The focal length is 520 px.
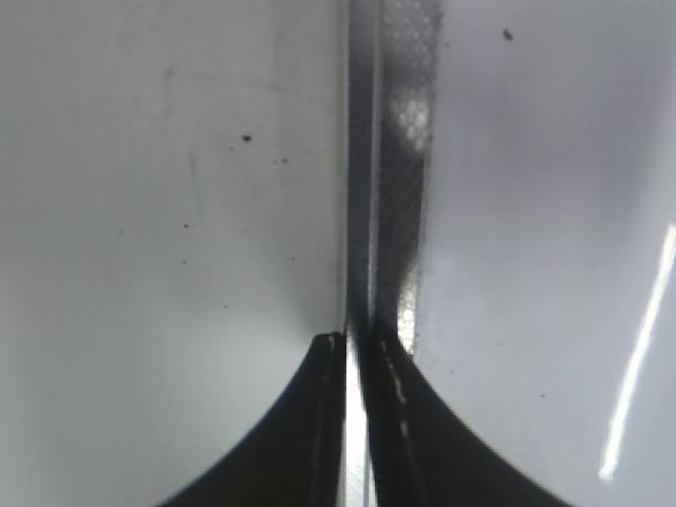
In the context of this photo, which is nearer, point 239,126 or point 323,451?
point 323,451

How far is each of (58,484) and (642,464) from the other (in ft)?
0.51

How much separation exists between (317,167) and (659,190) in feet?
0.23

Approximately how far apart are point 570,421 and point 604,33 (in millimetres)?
93

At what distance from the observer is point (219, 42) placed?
0.10 metres

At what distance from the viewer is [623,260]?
11.5 centimetres

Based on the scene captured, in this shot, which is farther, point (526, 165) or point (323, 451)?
point (526, 165)

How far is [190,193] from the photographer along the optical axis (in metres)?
0.11

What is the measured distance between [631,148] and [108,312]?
11.4 cm

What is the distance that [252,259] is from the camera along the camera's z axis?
0.11 m

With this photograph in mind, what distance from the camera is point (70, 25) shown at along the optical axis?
93 millimetres

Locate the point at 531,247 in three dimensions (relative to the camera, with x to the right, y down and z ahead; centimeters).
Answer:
(4.2, 0.2, 11.3)

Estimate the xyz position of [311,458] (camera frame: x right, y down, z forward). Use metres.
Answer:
(-0.004, 0.030, 0.071)

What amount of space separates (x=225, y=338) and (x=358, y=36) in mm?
70

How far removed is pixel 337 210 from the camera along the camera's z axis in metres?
0.11

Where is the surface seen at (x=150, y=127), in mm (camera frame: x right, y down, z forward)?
(-36, -21, 101)

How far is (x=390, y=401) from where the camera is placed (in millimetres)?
87

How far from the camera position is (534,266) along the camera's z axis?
11.5cm

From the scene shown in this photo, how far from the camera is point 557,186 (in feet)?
0.35

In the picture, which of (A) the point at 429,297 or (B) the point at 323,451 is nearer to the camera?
(B) the point at 323,451

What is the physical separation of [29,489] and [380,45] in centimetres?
13.9
